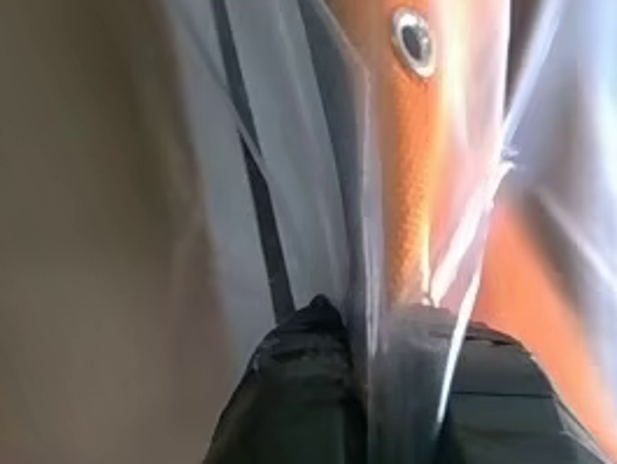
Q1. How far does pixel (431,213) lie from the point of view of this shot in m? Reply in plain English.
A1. The depth is 0.082 meters.

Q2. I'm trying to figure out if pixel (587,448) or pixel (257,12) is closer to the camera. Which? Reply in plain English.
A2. Pixel (587,448) is closest.

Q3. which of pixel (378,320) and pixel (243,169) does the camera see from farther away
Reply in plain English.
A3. Pixel (243,169) is the more distant one.

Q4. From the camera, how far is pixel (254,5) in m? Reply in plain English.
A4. Roughly 0.089 meters from the viewpoint.

